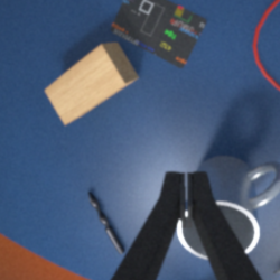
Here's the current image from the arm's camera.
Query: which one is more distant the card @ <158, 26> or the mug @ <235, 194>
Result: The card.
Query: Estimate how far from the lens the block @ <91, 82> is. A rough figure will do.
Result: 10 inches.
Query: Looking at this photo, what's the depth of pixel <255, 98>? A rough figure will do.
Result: 10 inches.
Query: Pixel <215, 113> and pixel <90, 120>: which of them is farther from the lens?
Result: Pixel <90, 120>.
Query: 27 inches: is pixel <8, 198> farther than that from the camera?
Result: No.
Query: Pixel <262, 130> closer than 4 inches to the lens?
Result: No.
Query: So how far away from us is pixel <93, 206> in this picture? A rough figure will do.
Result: 14 inches.
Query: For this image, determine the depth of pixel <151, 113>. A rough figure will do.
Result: 11 inches.
